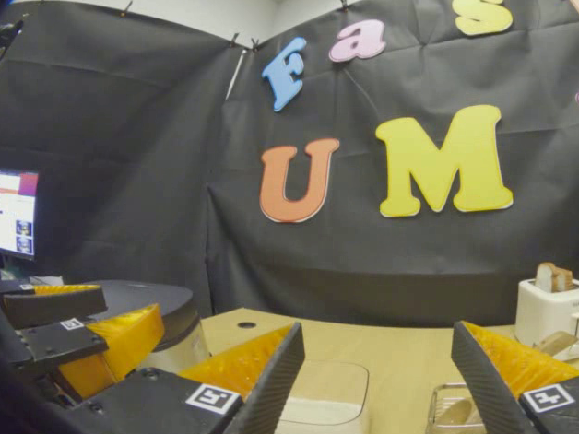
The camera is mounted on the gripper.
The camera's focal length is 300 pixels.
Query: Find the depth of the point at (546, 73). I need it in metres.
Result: About 0.479 metres
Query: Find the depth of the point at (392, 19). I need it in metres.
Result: About 0.839 metres
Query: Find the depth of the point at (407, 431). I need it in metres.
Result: About 0.282 metres
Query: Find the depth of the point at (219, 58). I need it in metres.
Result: About 1.302 metres
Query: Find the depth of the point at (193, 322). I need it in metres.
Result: About 0.383 metres
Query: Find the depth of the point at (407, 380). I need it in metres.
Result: About 0.440 metres
